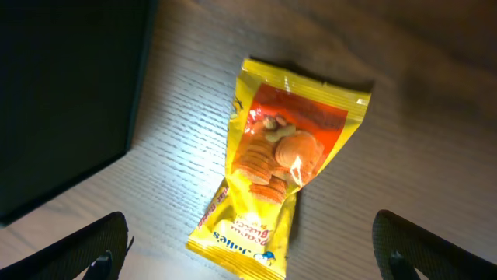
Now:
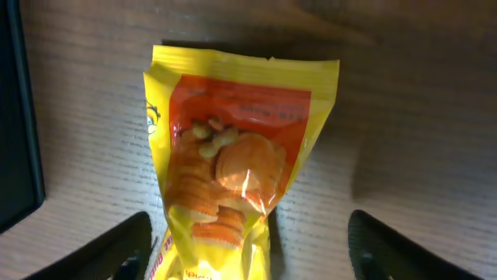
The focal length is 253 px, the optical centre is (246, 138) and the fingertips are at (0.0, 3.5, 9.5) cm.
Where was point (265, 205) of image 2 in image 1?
[302, 180]
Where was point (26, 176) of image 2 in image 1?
[124, 131]
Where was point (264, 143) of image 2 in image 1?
[311, 139]
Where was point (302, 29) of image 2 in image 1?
[350, 67]
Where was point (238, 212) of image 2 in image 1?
[283, 181]
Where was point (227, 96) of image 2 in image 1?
[292, 104]
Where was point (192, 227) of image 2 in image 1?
[250, 186]
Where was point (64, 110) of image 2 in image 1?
[164, 90]
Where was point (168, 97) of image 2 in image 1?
[252, 97]
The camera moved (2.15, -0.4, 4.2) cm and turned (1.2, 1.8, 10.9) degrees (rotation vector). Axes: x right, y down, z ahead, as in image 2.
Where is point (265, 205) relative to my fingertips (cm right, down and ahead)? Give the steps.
Same point in image 1: (302, 180)
Lens distortion: small
Without the rotation = (302, 180) rotated by (-1.2, -1.8, -10.9) degrees = (301, 175)
Parallax in x = 301 - 265 = 36 px
Pixels from centre = 301 - 246 = 55 px
Depth = (focal length * move right - pixels from centre * move ahead) / parallax = (253 * 2.15 - 55 * 4.2) / 36 = (543.95 - 231) / 36 = 312.95 / 36 = 8.7 cm
Right of the camera = (x - centre x) * depth / focal length = (265 - 246) * 8.7 / 253 = 0.7 cm
Down from the camera = (y - centre y) * depth / focal length = (205 - 138) * 8.7 / 253 = 2.3 cm
From the fingertips = (right, down, depth) - fingertips = (0.7, 2.3, 8.7) - (0.0, 3.5, 9.5) = (0.7, -1.2, -0.8) cm
Between the fingers? maybe
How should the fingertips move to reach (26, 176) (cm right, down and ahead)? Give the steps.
Same point in image 1: (124, 131)
Lens distortion: small
Without the rotation = (124, 131) rotated by (-1.2, -1.8, -10.9) degrees = (115, 161)
Parallax in x = 115 - 26 = 89 px
Pixels from centre = 115 - 246 = -131 px
Depth = (focal length * move right - pixels from centre * move ahead) / parallax = (253 * 2.15 - (-131) * 4.2) / 89 = (543.95 - (-550.2)) / 89 = 1094.15 / 89 = 12.3 cm
Right of the camera = (x - centre x) * depth / focal length = (26 - 246) * 12.3 / 253 = -10.7 cm
Down from the camera = (y - centre y) * depth / focal length = (176 - 138) * 12.3 / 253 = 1.8 cm
From the fingertips = (right, down, depth) - fingertips = (-10.7, 1.8, 12.3) - (0.0, 3.5, 9.5) = (-10.7, -1.7, 2.8) cm
Between the fingers? no
